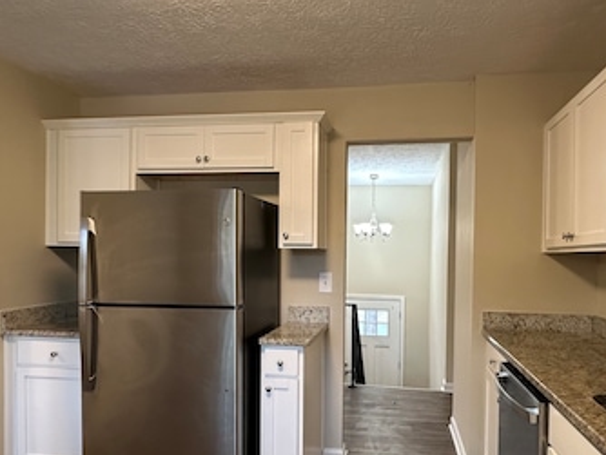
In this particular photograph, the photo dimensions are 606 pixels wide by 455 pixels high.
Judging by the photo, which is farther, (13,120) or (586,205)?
(13,120)

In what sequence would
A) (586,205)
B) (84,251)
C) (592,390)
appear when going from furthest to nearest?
1. (84,251)
2. (586,205)
3. (592,390)

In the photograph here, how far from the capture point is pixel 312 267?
3.04 metres

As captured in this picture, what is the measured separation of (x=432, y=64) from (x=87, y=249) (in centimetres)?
213

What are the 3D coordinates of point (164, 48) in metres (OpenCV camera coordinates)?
(-0.73, -0.95, 2.61)

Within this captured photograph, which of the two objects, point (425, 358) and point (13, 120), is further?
point (425, 358)

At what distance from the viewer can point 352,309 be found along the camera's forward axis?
600 centimetres

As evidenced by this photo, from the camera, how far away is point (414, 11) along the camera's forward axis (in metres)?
2.11

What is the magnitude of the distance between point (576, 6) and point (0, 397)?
3603 mm

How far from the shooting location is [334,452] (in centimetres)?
294

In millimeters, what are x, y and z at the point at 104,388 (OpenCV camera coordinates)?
(-1007, 836, 2390)

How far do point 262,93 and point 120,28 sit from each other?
100 centimetres

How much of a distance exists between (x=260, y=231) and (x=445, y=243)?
8.86 feet

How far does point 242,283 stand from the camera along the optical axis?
2352mm

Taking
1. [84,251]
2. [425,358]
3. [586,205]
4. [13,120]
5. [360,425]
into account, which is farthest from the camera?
[425,358]

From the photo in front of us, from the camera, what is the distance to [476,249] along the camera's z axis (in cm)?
279

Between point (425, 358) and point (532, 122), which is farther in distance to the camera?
point (425, 358)

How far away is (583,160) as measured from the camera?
2104mm

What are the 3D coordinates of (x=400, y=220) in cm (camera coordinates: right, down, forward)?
(155, -9, 719)

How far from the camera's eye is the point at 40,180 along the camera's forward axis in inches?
122

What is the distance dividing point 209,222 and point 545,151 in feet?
6.47

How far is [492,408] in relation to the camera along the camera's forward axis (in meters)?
2.44

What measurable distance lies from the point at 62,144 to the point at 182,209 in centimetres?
127
